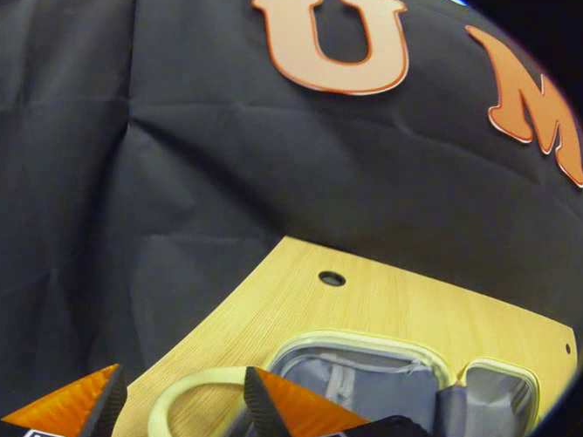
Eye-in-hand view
Depth ordering question: pixel (86, 263) in front of pixel (59, 160) relative to the camera?
(1) Yes
(2) No
Answer: 2
I want to know how far pixel (92, 223) is from the camera.
(1) 105.8 centimetres
(2) 54.1 centimetres
(3) 27.6 centimetres
(4) 14.1 centimetres
Answer: 2
depth of pixel (343, 381)
(1) 17.2 centimetres
(2) 36.7 centimetres
(3) 25.1 centimetres
(4) 11.8 centimetres
Answer: 3
